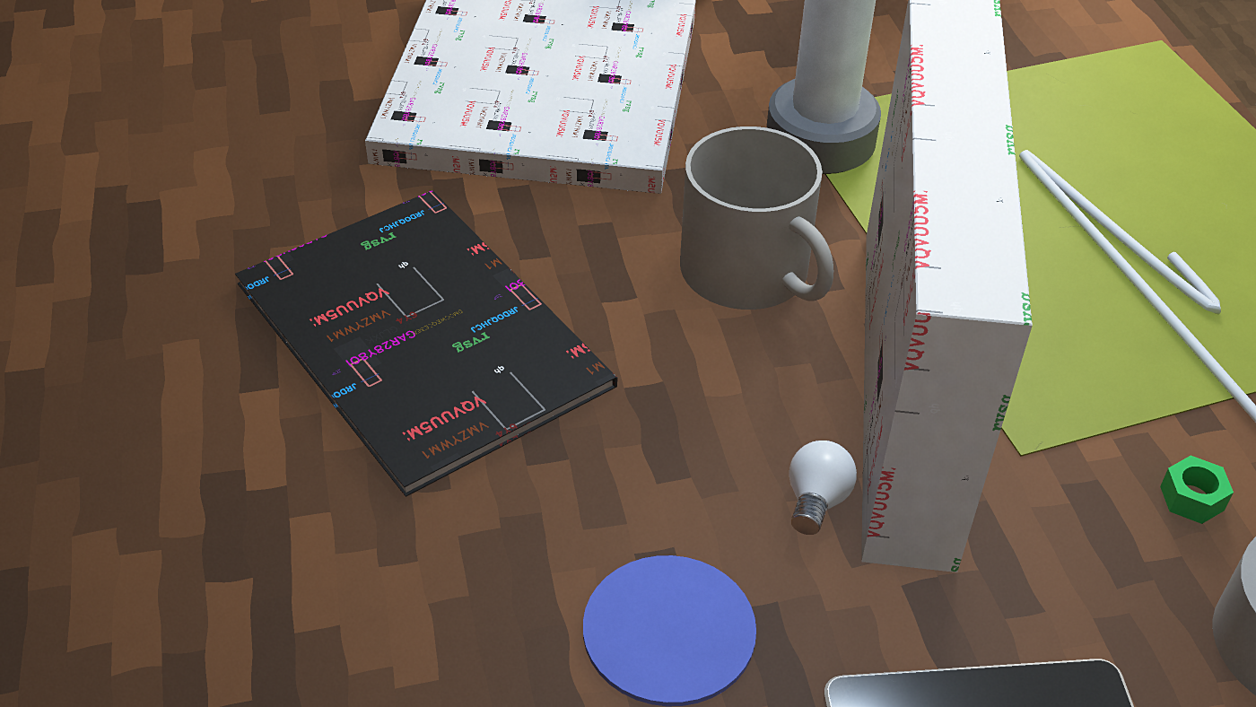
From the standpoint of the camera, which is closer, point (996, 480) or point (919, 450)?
point (919, 450)

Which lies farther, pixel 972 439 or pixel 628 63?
pixel 628 63

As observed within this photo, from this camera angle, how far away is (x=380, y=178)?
1.033 m

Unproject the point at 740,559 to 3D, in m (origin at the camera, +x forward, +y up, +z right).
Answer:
(0.807, -0.114, 0.062)

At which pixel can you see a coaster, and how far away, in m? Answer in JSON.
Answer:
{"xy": [669, 631], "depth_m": 0.768}

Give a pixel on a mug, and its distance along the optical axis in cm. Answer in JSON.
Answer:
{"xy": [753, 240], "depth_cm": 90.3}

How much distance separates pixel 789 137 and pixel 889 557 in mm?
291

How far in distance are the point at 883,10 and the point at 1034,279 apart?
33.2 cm

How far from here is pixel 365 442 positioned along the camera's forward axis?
860 millimetres

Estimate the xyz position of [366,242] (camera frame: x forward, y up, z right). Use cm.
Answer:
(97.1, 7.4, -17.4)

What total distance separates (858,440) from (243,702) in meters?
0.378

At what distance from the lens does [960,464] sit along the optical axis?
2.418ft

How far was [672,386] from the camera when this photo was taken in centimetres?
89.7

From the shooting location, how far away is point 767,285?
0.933m

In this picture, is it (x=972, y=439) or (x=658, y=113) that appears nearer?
(x=972, y=439)

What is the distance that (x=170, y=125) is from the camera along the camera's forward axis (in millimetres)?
1073

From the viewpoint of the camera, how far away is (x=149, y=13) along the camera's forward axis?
117.6 cm

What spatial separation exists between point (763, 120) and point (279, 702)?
0.569m

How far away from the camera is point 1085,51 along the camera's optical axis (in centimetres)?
116.1
